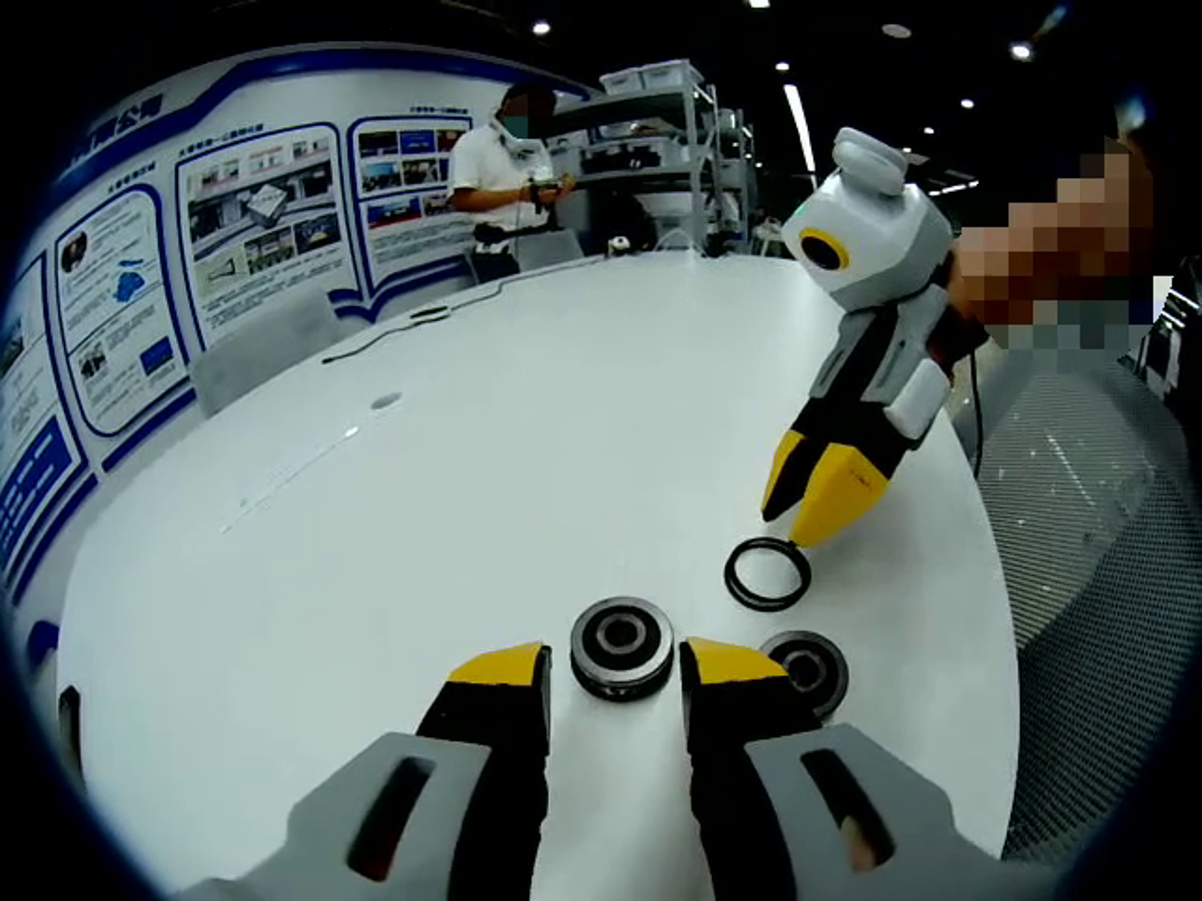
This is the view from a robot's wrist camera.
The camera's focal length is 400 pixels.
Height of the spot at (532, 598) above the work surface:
0.0 cm
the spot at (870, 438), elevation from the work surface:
8.2 cm
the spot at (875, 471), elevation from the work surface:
7.1 cm
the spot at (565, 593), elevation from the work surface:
0.0 cm
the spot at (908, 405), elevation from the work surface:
9.9 cm
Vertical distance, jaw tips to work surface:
4.8 cm
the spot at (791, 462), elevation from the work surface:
4.7 cm
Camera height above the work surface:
16.2 cm
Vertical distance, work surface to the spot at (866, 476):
6.8 cm
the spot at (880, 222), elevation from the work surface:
16.9 cm
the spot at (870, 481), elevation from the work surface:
6.7 cm
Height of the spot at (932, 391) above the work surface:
10.6 cm
